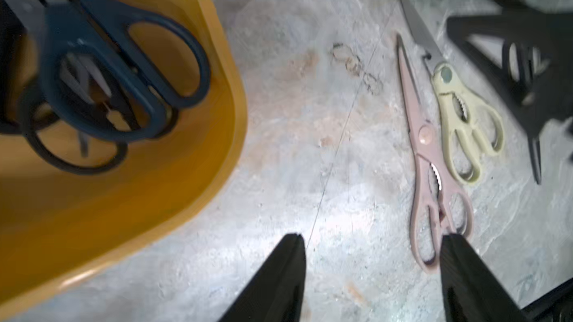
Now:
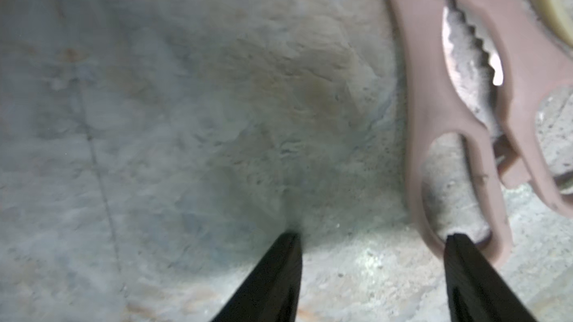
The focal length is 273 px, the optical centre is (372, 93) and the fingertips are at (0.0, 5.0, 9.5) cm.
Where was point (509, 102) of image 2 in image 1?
[442, 196]
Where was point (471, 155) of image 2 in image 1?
[431, 215]
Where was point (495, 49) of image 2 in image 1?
[440, 178]
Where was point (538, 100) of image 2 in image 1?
[450, 196]
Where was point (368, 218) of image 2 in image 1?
[396, 241]
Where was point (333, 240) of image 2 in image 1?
[382, 251]
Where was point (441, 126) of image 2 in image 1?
[424, 202]
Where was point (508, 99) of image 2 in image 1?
[442, 195]
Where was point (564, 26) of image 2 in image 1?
[454, 173]
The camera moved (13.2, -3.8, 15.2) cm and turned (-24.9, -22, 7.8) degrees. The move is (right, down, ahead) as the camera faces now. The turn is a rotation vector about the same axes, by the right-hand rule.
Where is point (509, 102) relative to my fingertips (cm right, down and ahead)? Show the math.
In image 1: (442, 196)
Lens distortion: small
Without the rotation = (442, 196) rotated by (24.9, 22, -7.8) degrees = (573, 60)
Shift in x = 573 − 509 = 64 px
Pixels from centre = 573 − 372 = 201 px
Depth = (focal length × move right − pixels from centre × move ahead) ÷ shift = (273 × 13.2 − 201 × 15.2) ÷ 64 = (3603.6 − 3055.2) ÷ 64 = 548.4 ÷ 64 = 8.6 cm
Right of the camera = (x − centre x) × depth ÷ focal length = (509 − 372) × 8.6 ÷ 273 = 4.3 cm
Down from the camera = (y − centre y) × depth ÷ focal length = (102 − 93) × 8.6 ÷ 273 = 0.3 cm
From the fingertips = (right, down, depth) − fingertips = (4.3, 0.3, 8.6) − (0.0, 5.0, 9.5) = (4.3, -4.7, -0.9) cm
Between the fingers? no
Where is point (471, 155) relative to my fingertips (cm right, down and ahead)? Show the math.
In image 1: (431, 215)
Lens distortion: small
Without the rotation = (431, 215) rotated by (24.9, 22, -7.8) degrees = (557, 80)
Shift in x = 557 − 471 = 86 px
Pixels from centre = 557 − 372 = 185 px
Depth = (focal length × move right − pixels from centre × move ahead) ÷ shift = (273 × 13.2 − 185 × 15.2) ÷ 86 = (3603.6 − 2812) ÷ 86 = 791.6 ÷ 86 = 9.2 cm
Right of the camera = (x − centre x) × depth ÷ focal length = (471 − 372) × 9.2 ÷ 273 = 3.3 cm
Down from the camera = (y − centre y) × depth ÷ focal length = (155 − 93) × 9.2 ÷ 273 = 2.1 cm
From the fingertips = (right, down, depth) − fingertips = (3.3, 2.1, 9.2) − (0.0, 5.0, 9.5) = (3.3, -2.9, -0.3) cm
Between the fingers? no
